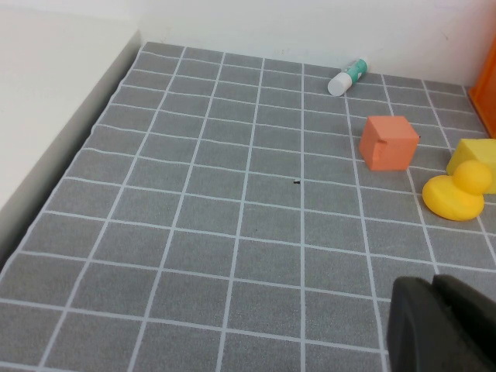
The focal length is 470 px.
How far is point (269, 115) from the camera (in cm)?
48.1
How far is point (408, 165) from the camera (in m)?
0.435
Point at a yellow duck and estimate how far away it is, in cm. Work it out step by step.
Location: (453, 197)
Endpoints: (452, 176), (473, 217)
Span in pixels = sqrt((473 - 452)^2 + (217 - 176)^2) = 46 px
Physical span: about 3.6 cm
Distance = focal length * physical span / span in pixels = 470 * 3.6 / 46 = 36.8 cm
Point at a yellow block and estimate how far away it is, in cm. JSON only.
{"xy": [481, 150], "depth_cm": 39.8}
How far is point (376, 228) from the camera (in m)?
0.367
